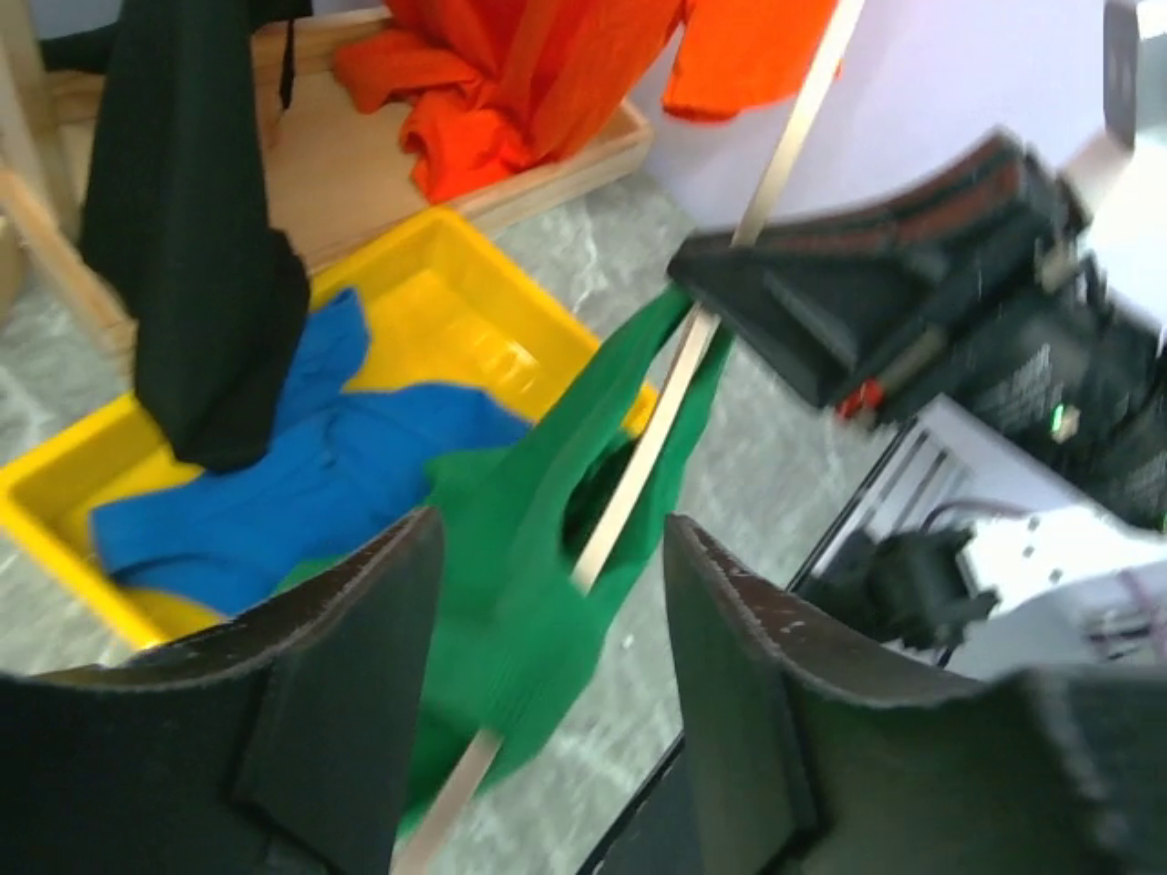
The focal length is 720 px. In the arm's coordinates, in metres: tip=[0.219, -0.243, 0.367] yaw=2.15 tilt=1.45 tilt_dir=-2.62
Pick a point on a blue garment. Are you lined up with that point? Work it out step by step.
Blue garment: pixel (216, 542)
Where the gripper would land if it went straight down: (336, 755)
Error right in the image ≈ -0.096 m
Error up in the image ≈ 0.111 m
Image right, in the arm's axes = (cos(yaw), sin(yaw)) = (cos(2.15), sin(2.15)) = (-0.547, 0.837)
Image up, in the arm's axes = (-sin(yaw), cos(yaw)) = (-0.837, -0.547)
Move = error right × image right + error up × image up = -0.096 × (-0.547, 0.837) + 0.111 × (-0.837, -0.547) = (-0.040, -0.141) m
Goal = tip + move = (0.219, -0.243) + (-0.040, -0.141) = (0.179, -0.384) m
Length of the move = √((-0.040)² + (-0.141)²) = 0.147 m
Lined up (within 0.02 m)? 0.147 ≥ 0.02, so no
